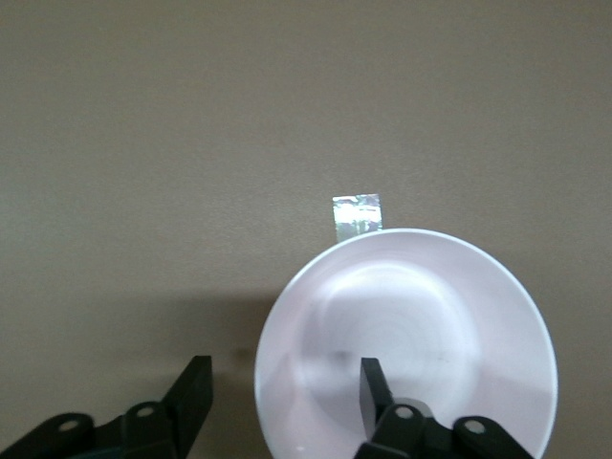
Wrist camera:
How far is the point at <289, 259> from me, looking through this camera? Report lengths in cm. Roughly 19.2 cm
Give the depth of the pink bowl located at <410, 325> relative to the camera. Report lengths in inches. Roughly 7.3 in
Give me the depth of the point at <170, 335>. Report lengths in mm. Roughly 189 mm
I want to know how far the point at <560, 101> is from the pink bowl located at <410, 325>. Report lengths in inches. Roughly 5.7 in
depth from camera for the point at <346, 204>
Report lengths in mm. Roughly 194 mm
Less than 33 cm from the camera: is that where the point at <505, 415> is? Yes
